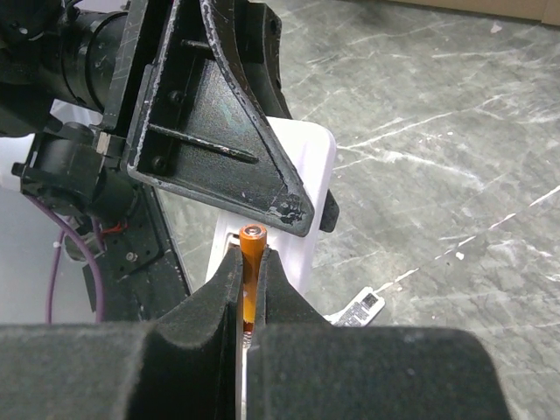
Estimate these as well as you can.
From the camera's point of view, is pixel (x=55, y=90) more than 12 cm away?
Yes.
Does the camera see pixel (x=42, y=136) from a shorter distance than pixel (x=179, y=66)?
No.
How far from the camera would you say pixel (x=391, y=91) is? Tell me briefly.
In camera coordinates, pixel (x=391, y=91) has a depth of 43.2 cm.
